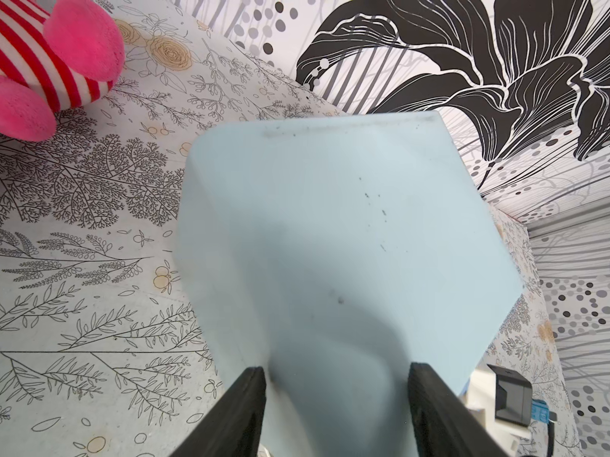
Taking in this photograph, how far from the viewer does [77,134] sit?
225 mm

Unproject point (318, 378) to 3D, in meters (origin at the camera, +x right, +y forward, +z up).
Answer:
(0.004, 0.079, -0.043)

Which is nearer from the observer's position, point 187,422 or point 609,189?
point 187,422

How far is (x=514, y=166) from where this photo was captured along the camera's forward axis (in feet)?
1.514

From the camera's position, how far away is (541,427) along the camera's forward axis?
38.1cm

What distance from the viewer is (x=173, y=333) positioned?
8.28 inches

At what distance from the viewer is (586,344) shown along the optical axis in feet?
1.607

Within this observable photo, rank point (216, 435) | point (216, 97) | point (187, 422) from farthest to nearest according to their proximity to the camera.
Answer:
point (216, 97)
point (187, 422)
point (216, 435)

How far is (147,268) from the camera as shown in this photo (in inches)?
8.55

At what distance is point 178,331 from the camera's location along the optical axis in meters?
0.212

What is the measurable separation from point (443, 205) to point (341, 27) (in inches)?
10.58

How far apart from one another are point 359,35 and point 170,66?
215mm

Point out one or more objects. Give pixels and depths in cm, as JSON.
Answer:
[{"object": "pink plush toy", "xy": [33, 67], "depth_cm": 17.5}]

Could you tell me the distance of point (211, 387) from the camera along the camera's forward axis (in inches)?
8.23

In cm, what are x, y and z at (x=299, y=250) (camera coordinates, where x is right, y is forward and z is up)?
(-0.1, 9.1, -0.7)

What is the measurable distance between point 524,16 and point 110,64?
0.410 meters

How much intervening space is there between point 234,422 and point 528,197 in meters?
0.715
